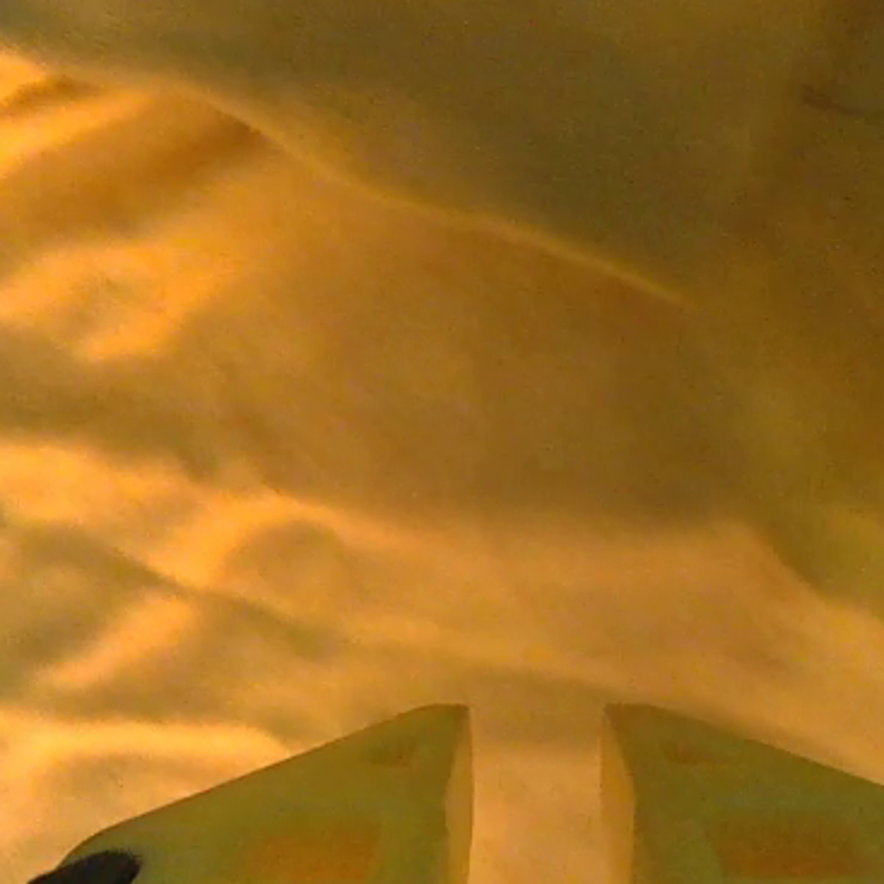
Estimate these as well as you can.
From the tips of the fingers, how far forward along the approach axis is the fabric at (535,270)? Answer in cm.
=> 3.0
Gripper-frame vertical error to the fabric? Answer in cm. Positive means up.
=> 4.0
